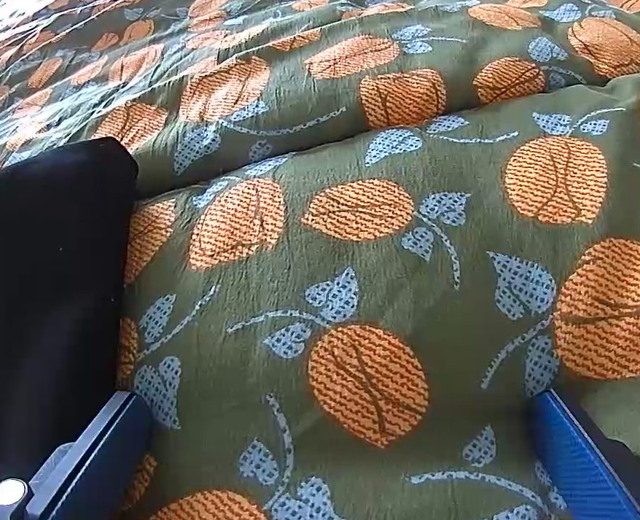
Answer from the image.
Camera distance of the quilt at column 477, row 201, in m? 0.120
quick check: the spot at pixel column 85, row 41 or the spot at pixel column 265, row 271 closer to cam? spot at pixel column 265, row 271
What's the 3D distance the quilt at column 477, row 201 to the spot at pixel column 265, row 271, in m? 0.062
How far is the spot at pixel column 189, row 309 from me, looking through this camera, in m? 0.123
